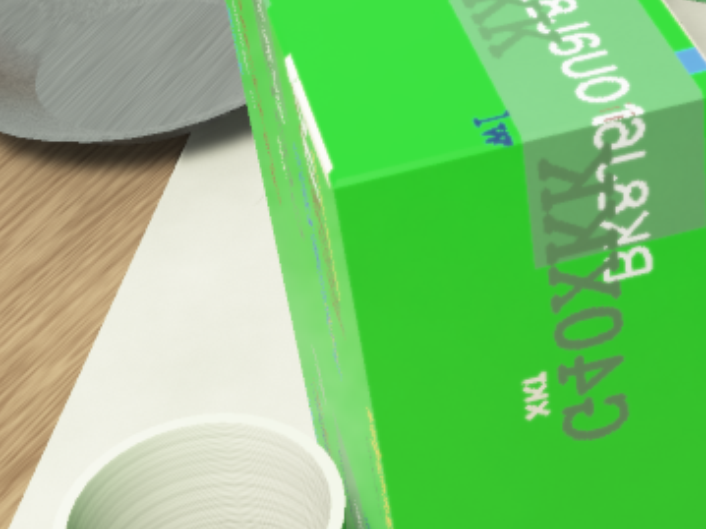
(1) Can you measure the plate at (97,38) to point (691,97)? In cm, please.
Solution: 48.7
(2) Where along the depth axis is point (498,278), counting from the camera? In cm, please.
Solution: 28.0
(3) Depth of the plate at (97,38) from the viewer? In cm, please.
Solution: 72.8
